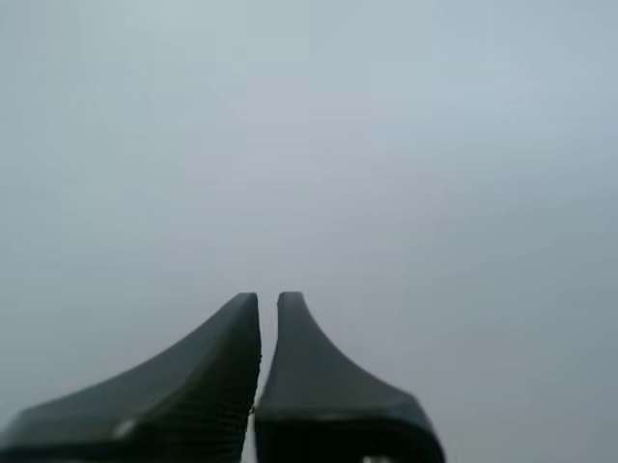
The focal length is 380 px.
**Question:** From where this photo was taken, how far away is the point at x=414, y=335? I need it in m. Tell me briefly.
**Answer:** Maybe 0.337m.

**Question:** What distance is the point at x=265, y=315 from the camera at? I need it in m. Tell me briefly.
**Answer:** Approximately 0.344m.

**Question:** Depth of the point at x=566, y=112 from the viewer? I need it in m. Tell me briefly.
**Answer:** 0.323m, roughly.

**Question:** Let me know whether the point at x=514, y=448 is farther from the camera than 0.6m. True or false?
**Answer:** false

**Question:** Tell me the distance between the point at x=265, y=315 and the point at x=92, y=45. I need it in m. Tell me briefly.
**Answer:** Roughly 0.298m in a straight line.

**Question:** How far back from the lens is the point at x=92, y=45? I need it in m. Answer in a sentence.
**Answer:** Its depth is about 0.345m.

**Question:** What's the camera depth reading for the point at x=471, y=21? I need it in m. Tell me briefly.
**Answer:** Maybe 0.327m.

